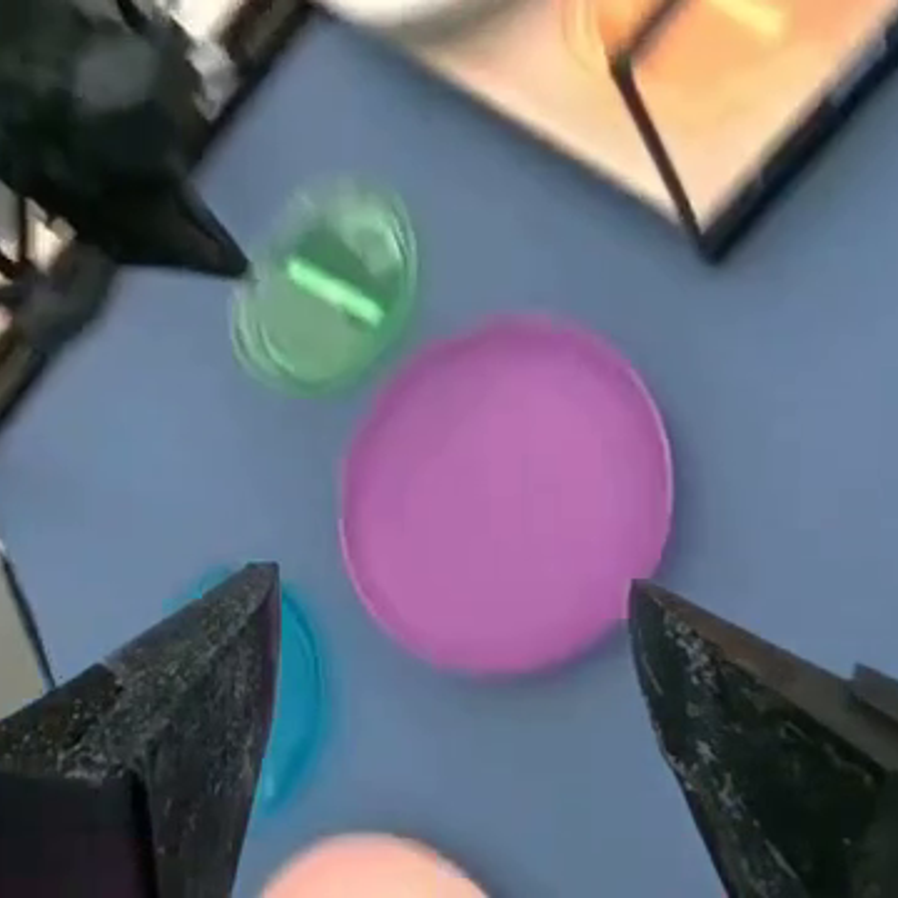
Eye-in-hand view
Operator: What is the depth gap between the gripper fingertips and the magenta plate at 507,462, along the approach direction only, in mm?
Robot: 331 mm.
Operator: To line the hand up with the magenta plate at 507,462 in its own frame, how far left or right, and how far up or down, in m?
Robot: Right 0.070 m and down 0.110 m.
